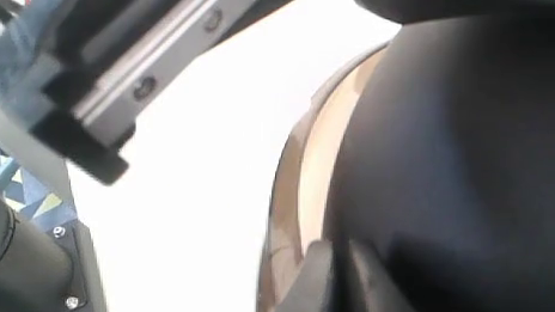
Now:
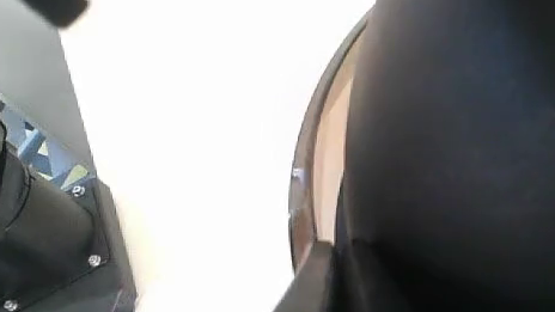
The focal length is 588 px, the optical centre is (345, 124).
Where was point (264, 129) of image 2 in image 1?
[256, 176]
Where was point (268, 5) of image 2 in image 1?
[264, 54]
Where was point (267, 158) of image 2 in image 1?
[257, 205]
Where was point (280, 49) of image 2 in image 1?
[274, 98]
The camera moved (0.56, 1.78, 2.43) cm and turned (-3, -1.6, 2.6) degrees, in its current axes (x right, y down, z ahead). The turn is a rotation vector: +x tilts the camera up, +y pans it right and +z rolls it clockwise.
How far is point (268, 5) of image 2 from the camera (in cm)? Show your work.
Match in image 1: (264, 54)
Lens distortion: small
Without the rotation = (264, 54) rotated by (3, 1.6, -2.6) degrees = (276, 26)
Disparity in y = 26 − 5 = 21 px
Pixels from centre = 26 − 124 = -98 px
Depth = (focal length × move down − pixels from centre × move ahead) / disparity = (588 × 1.78 − (-98) × 2.43) / 21 = (1046.64 − (-238.14)) / 21 = 1284.78 / 21 = 61.2 cm
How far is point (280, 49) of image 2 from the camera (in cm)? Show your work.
Match in image 1: (274, 98)
Lens distortion: small
Without the rotation = (274, 98) rotated by (3, 1.6, -2.6) degrees = (289, 70)
Disparity in y = 70 − 49 = 21 px
Pixels from centre = 70 − 124 = -54 px
Depth = (focal length × move down − pixels from centre × move ahead) / disparity = (588 × 1.78 − (-54) × 2.43) / 21 = (1046.64 − (-131.22)) / 21 = 1177.86 / 21 = 56.1 cm
